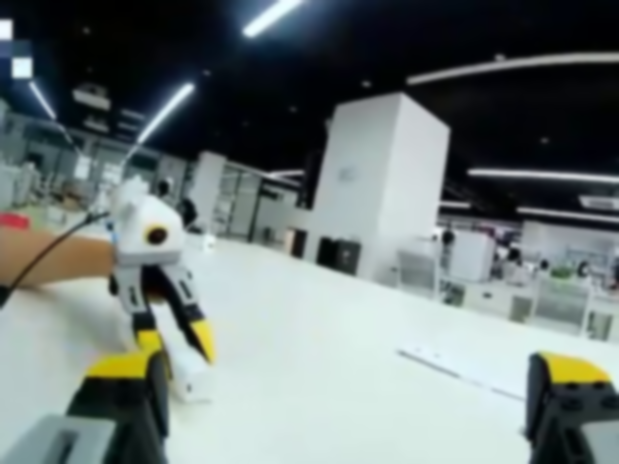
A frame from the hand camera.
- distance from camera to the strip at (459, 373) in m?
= 0.41
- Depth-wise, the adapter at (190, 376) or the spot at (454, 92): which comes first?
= adapter at (190, 376)
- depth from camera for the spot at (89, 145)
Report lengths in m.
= 5.27
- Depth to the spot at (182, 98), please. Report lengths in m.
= 4.55
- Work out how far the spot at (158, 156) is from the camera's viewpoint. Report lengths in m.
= 5.88
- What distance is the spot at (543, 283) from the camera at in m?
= 1.75
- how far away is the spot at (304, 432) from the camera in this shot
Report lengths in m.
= 0.24
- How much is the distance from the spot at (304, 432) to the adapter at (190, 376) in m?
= 0.11
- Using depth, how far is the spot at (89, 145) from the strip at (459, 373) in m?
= 7.03
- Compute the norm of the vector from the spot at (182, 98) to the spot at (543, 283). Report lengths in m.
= 5.20
